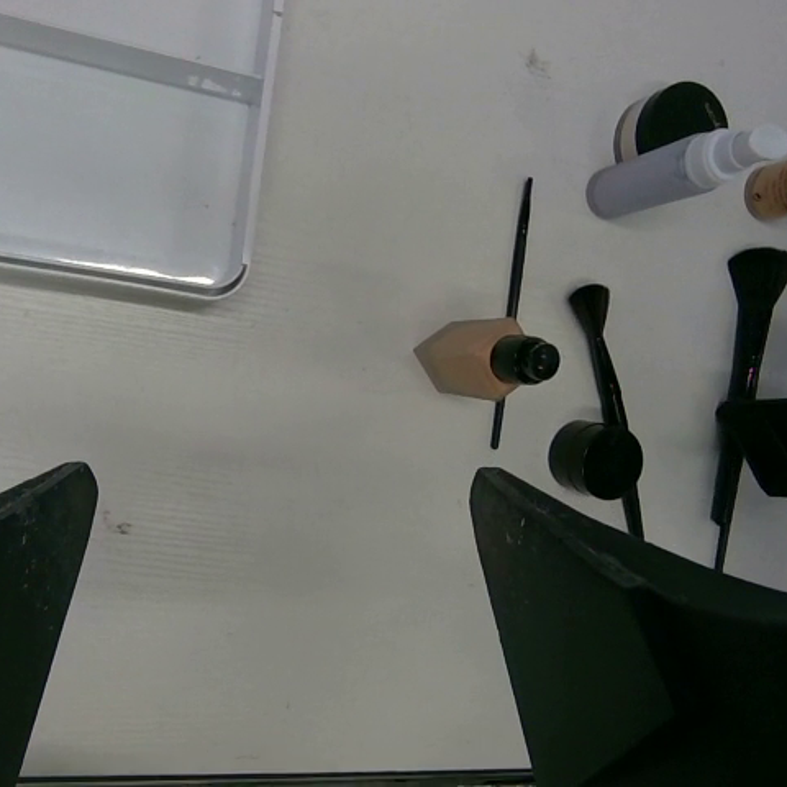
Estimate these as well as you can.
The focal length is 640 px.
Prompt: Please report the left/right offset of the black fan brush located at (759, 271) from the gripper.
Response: Roughly 302 millimeters to the right for the black fan brush located at (759, 271).

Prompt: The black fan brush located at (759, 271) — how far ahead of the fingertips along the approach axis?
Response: 252 millimeters ahead.

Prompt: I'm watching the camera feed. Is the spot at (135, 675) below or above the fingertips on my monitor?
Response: The spot at (135, 675) appears below the fingertips in the 2D image.

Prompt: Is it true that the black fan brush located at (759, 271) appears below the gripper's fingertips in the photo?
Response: No.

